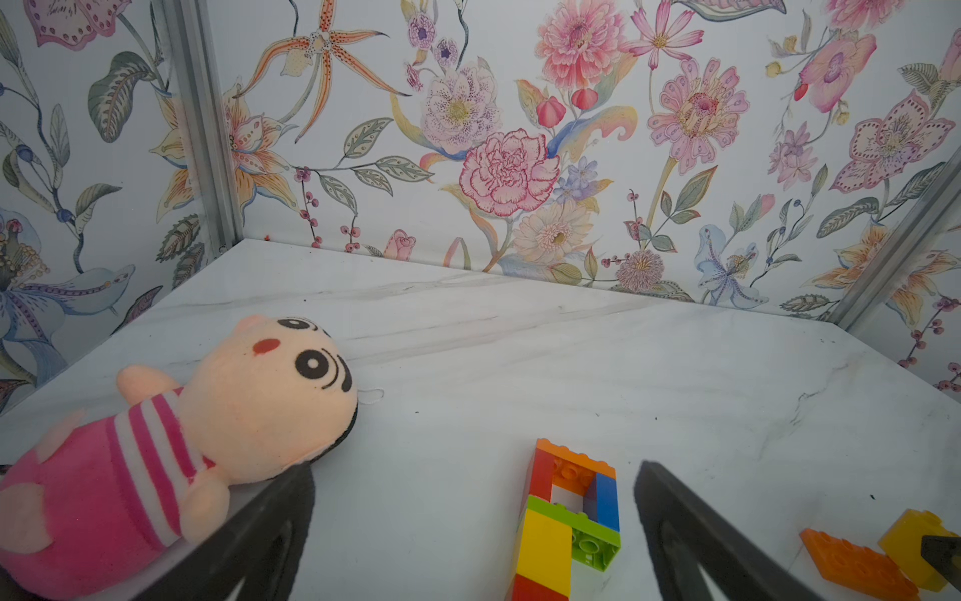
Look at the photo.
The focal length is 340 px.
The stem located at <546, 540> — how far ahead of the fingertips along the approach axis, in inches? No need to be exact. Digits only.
2
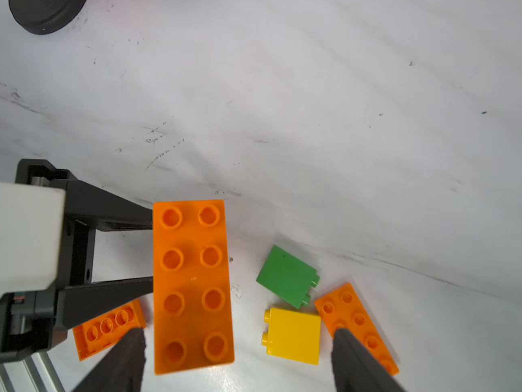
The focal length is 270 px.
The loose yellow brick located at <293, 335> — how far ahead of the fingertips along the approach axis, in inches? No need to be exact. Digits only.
3
